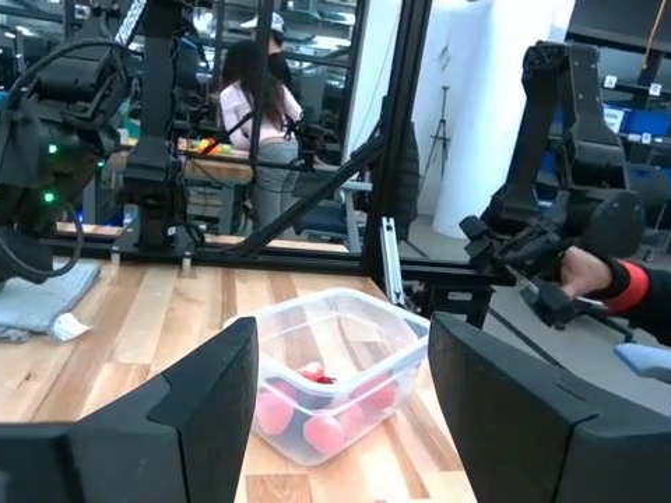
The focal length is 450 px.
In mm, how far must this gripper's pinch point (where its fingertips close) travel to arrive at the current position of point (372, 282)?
672

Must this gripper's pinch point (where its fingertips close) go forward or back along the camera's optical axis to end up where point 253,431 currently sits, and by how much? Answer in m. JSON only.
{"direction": "forward", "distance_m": 0.259}

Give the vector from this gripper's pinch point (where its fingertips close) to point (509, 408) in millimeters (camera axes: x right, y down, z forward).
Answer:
(26, 5, -36)

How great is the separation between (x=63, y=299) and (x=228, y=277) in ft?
0.79

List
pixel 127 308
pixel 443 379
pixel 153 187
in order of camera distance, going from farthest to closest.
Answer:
1. pixel 153 187
2. pixel 127 308
3. pixel 443 379

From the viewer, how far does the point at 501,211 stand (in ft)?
2.68

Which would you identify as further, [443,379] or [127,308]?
[127,308]

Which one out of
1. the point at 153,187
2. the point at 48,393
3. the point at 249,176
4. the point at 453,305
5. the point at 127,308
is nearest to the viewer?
the point at 48,393

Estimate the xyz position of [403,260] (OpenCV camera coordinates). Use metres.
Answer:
(0.124, 0.017, 0.859)

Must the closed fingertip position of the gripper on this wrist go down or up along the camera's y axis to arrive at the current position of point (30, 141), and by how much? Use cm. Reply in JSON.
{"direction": "up", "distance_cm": 11.8}

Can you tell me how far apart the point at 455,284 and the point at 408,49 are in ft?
1.34

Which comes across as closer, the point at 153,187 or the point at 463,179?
the point at 153,187

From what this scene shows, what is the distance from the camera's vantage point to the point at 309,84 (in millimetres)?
4870

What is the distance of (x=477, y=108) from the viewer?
15.024 ft

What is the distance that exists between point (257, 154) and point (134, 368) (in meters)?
1.87

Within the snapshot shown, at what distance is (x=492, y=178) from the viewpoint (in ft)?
15.08

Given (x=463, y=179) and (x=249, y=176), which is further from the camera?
(x=463, y=179)

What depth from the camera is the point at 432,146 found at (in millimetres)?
4951

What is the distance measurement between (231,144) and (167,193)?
177.2 cm

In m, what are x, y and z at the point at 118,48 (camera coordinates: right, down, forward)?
(-0.229, -0.214, 0.457)

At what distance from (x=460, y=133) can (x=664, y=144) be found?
2145mm

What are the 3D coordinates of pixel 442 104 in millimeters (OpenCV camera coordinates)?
(1106, -1544, 4845)

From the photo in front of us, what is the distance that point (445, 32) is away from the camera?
4711 millimetres

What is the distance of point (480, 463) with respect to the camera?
84 mm

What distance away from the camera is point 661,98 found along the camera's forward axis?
4.93m

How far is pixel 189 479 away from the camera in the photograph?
5.9 cm

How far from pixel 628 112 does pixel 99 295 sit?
5.69 metres
